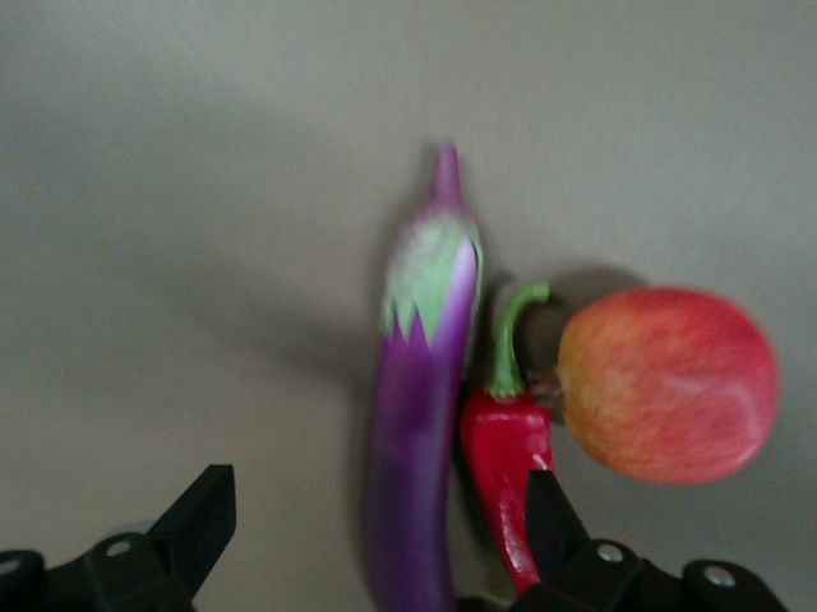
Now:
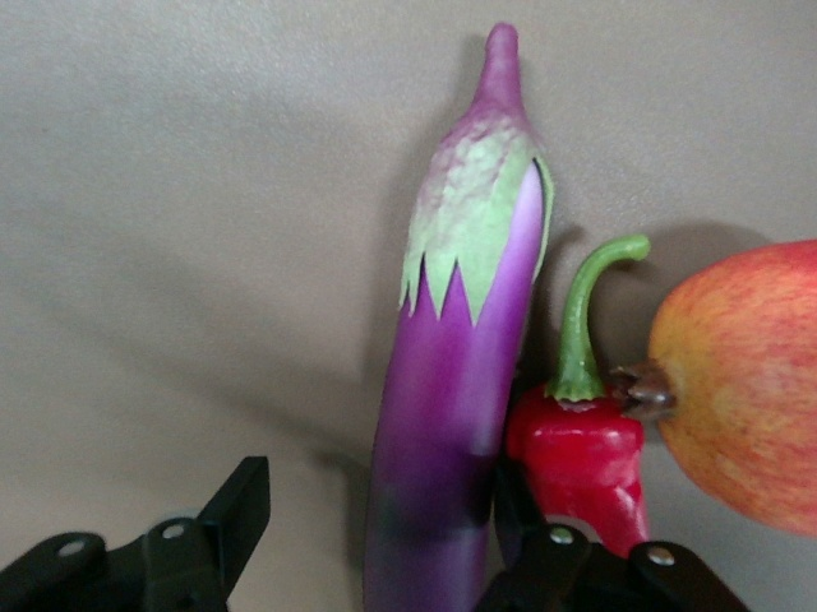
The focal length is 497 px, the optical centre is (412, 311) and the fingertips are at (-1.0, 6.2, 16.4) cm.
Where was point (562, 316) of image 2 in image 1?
[496, 337]
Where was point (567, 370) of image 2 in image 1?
[499, 375]
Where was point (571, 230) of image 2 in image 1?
[503, 275]
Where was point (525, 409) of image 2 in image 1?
[471, 404]
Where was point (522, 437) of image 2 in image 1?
[469, 423]
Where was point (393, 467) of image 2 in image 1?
[377, 442]
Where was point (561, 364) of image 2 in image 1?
[495, 371]
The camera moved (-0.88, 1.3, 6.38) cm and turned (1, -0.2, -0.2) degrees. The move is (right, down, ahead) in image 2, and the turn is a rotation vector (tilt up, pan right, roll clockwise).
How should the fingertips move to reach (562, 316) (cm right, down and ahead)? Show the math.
In image 1: (496, 337)
Lens distortion: small
Corrected for the turn = (496, 337) rotated by (-1, 0.2, 0.2) degrees = (498, 346)
Shift in x = 498 - 562 = -64 px
Pixels from centre = 498 - 412 = 86 px
Depth = (focal length * move right - pixels from centre * move ahead) / shift = (497 * (-0.88) - 86 * 6.38) / (-64) = (-437.36 - 548.68) / (-64) = -986.04 / (-64) = 15.4 cm
Right of the camera = (x - centre x) * depth / focal length = (562 - 412) * 15.4 / 497 = 4.6 cm
Down from the camera = (y - centre y) * depth / focal length = (316 - 311) * 15.4 / 497 = 0.2 cm
Offset = (right, down, depth) - fingertips = (4.6, 0.2, 15.4) - (-1.0, 6.2, 16.4) = (5.6, -6.0, -1.0) cm
Would closing now pinch that exact spot? no
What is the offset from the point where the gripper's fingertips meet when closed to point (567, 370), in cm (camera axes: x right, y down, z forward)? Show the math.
In image 1: (499, 375)
Lens distortion: small
Corrected for the turn = (499, 375) rotated by (-1, 0.2, 0.2) degrees = (501, 384)
Shift in x = 501 - 567 = -66 px
Pixels from centre = 501 - 412 = 89 px
Depth = (focal length * move right - pixels from centre * move ahead) / shift = (497 * (-0.88) - 89 * 6.38) / (-66) = (-437.36 - 567.82) / (-66) = -1005.18 / (-66) = 15.2 cm
Right of the camera = (x - centre x) * depth / focal length = (567 - 412) * 15.2 / 497 = 4.7 cm
Down from the camera = (y - centre y) * depth / focal length = (370 - 311) * 15.2 / 497 = 1.8 cm
Offset = (right, down, depth) - fingertips = (4.7, 1.8, 15.2) - (-1.0, 6.2, 16.4) = (5.7, -4.4, -1.2) cm
Would closing now pinch that exact spot? no
